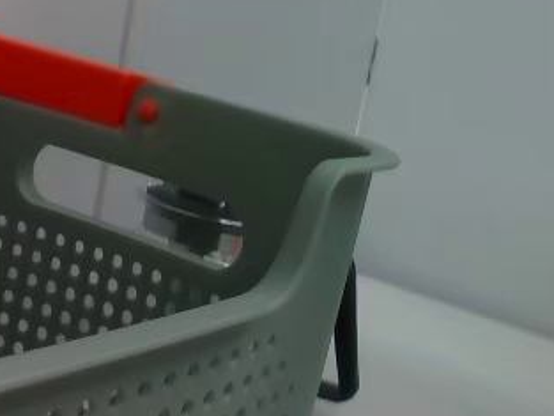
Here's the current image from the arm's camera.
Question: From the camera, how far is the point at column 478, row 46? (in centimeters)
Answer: 94.1 centimeters or so.

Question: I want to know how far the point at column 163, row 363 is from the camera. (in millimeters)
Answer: 263 millimeters.

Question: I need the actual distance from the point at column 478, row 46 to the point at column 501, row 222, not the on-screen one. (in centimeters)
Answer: 15.7 centimeters

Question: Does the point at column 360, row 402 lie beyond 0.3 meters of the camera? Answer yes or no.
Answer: Yes

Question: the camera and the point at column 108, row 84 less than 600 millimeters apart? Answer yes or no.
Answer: Yes

